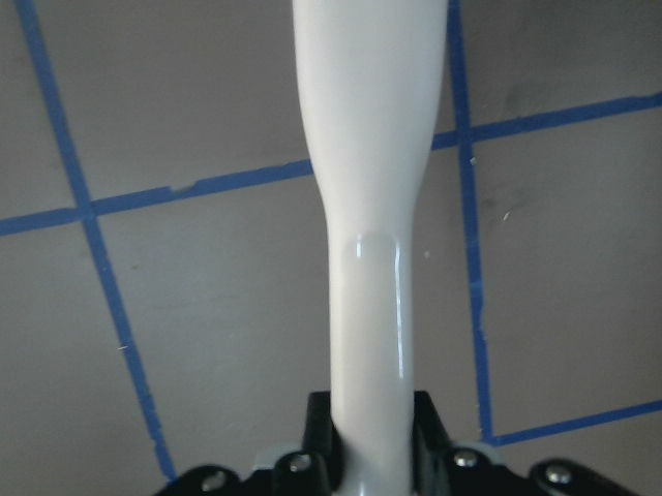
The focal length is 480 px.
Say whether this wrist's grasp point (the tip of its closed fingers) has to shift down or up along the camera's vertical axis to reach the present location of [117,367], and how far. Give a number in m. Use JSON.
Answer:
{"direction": "down", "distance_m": 0.024}

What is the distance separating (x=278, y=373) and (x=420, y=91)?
0.26 m

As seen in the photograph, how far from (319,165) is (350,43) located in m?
0.03

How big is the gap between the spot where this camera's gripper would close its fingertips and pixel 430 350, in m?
0.20

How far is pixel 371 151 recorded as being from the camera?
130 millimetres

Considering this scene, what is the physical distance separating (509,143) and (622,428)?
256 mm

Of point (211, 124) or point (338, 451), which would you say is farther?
point (211, 124)

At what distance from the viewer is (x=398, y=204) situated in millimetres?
134

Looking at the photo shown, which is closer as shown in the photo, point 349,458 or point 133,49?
point 349,458

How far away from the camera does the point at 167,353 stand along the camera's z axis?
13.09 inches

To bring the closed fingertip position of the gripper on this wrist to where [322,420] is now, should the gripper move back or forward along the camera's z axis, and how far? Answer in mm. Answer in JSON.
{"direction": "back", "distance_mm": 23}

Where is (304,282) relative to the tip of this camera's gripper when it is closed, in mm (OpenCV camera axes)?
(-31, -35, 166)

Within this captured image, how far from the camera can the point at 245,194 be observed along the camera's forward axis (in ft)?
1.01

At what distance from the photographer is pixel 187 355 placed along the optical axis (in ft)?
1.10

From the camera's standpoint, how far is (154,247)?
31.1 cm

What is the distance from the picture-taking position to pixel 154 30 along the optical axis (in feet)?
0.90

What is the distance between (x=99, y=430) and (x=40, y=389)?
50 mm

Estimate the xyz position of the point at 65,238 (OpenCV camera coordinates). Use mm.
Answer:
(-169, -7, 304)

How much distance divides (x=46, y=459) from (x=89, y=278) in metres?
0.15

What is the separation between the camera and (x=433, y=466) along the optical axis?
120 mm

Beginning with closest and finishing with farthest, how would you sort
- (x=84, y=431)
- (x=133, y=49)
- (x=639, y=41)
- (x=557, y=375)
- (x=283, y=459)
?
(x=283, y=459) → (x=133, y=49) → (x=639, y=41) → (x=84, y=431) → (x=557, y=375)

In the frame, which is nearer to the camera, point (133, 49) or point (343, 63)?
point (343, 63)

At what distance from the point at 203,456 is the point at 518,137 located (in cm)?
31.8

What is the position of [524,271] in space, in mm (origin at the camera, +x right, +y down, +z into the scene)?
(136, 15, 339)

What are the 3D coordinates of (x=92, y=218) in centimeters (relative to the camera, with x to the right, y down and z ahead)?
(-15.1, -2.0, 30.2)

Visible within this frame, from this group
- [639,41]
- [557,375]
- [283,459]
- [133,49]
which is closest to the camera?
[283,459]

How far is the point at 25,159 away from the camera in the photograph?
0.943ft
